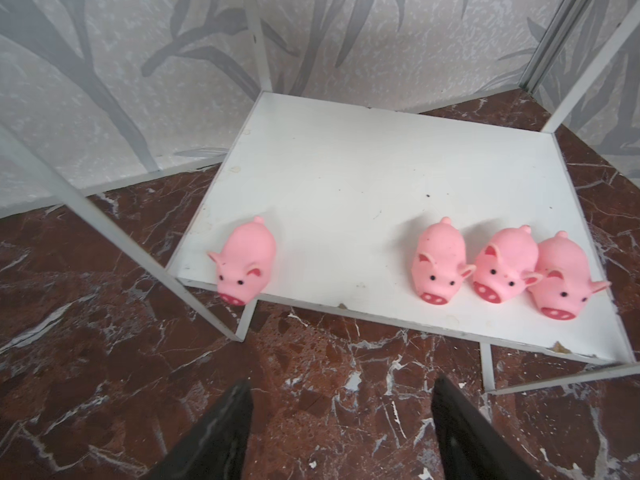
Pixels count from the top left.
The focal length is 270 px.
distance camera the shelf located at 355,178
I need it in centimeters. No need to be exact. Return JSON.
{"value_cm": 22}
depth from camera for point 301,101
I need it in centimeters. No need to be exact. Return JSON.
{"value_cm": 27}
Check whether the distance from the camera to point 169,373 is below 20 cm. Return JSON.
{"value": false}
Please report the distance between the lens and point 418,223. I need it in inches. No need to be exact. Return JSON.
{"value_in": 8}
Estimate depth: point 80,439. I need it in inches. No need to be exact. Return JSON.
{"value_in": 11}
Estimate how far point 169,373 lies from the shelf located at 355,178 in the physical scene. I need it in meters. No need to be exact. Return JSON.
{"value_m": 0.28}
